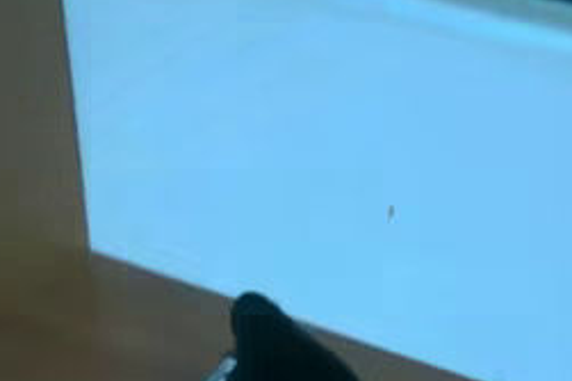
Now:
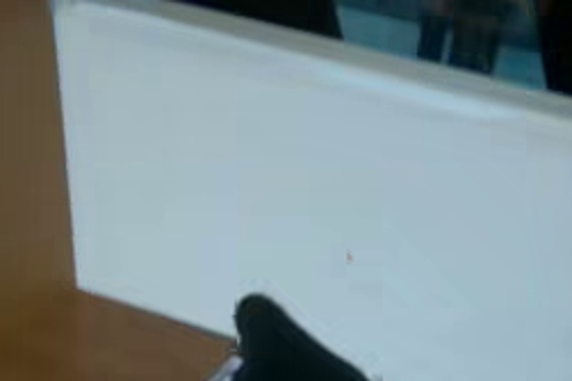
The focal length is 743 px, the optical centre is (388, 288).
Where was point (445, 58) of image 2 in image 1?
out of view
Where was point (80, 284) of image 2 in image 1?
[94, 246]
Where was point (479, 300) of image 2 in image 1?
[545, 271]
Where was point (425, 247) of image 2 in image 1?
[483, 208]
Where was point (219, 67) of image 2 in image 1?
out of view
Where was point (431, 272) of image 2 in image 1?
[490, 238]
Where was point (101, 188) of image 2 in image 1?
[114, 137]
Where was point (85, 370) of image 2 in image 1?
[95, 343]
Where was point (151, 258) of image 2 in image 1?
[170, 219]
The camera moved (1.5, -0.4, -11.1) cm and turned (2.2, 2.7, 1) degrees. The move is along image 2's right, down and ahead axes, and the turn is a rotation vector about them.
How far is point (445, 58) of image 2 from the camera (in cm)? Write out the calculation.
Match in image 1: out of view, so can't triangulate
Depth by eye: about 74.5 cm
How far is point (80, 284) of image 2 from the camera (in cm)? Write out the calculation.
Match in image 1: (94, 246)
Lens distortion: small
Corrected for the turn = (94, 246) rotated by (-2.2, -2.7, -1) degrees = (53, 280)
Parallax in x = 53 - 80 = -27 px
Pixels from centre = 53 - 388 = -335 px
Depth = (focal length * move right - pixels from centre * move ahead) / parallax = (743 * 1.5 - (-335) * (-11.1)) / (-27) = (1114.5 - 3718.5) / (-27) = -2604 / (-27) = 96.4 cm
